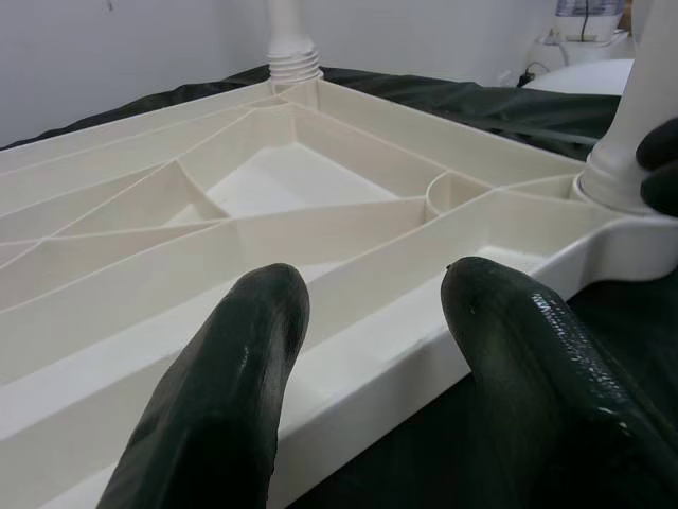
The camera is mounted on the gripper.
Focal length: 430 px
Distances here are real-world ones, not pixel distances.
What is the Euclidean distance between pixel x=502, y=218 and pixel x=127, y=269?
16.0 centimetres

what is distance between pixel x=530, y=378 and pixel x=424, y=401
8.1 centimetres

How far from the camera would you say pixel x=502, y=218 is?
19.3 centimetres

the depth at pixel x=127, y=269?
17.2 centimetres

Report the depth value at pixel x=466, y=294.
8.8 centimetres

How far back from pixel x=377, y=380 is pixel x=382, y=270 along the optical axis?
4.6 centimetres

